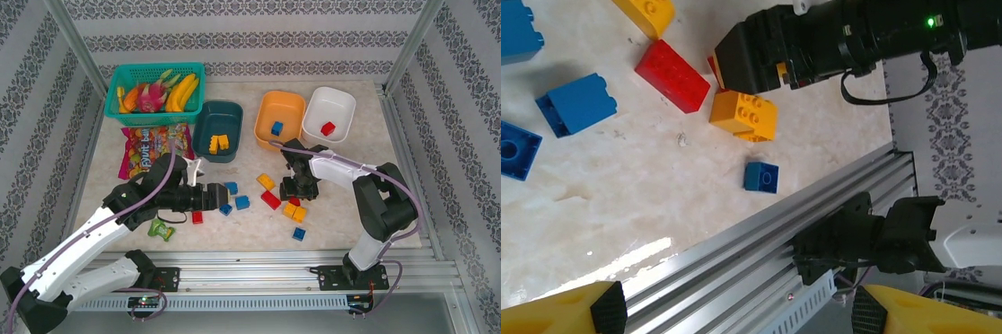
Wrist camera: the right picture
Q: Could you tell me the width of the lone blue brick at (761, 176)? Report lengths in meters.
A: 0.039 meters
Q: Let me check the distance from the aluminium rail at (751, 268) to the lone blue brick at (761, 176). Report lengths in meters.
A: 0.107 meters
